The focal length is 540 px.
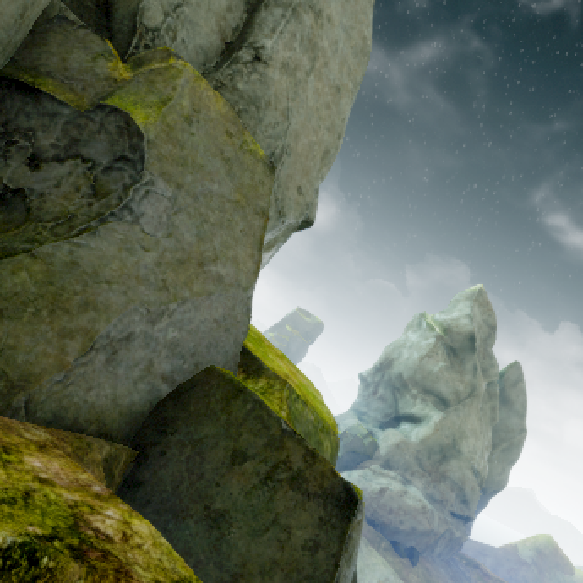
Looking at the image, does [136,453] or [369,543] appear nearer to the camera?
[136,453]

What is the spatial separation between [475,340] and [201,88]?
5328cm

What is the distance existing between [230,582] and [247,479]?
4.58ft

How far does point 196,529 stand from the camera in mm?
7761

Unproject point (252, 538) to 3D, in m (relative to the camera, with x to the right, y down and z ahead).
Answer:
(-0.53, 3.55, 7.83)

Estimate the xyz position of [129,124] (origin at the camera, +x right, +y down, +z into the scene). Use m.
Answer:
(-2.57, -2.68, 8.86)

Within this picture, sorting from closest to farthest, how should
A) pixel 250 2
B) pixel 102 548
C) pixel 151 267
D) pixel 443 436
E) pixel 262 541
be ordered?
1. pixel 102 548
2. pixel 262 541
3. pixel 151 267
4. pixel 250 2
5. pixel 443 436

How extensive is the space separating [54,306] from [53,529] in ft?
12.4

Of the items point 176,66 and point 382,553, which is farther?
point 382,553

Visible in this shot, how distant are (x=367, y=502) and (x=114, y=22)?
41.9m

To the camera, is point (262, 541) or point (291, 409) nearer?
point (262, 541)

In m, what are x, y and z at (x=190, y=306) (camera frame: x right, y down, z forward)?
(-1.65, 0.25, 9.10)

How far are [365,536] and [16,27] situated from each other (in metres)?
43.7

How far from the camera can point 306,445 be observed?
8910 millimetres

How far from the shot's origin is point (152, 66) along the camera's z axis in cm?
1019

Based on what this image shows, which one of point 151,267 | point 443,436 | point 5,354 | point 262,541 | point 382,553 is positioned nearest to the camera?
point 5,354

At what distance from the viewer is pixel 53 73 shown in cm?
928

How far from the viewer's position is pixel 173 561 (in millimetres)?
5250

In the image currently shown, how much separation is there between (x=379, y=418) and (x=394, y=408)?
6.47 feet

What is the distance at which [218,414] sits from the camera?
884cm

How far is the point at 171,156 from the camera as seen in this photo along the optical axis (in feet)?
30.2

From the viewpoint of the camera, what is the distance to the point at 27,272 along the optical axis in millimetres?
7547

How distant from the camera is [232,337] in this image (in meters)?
9.82
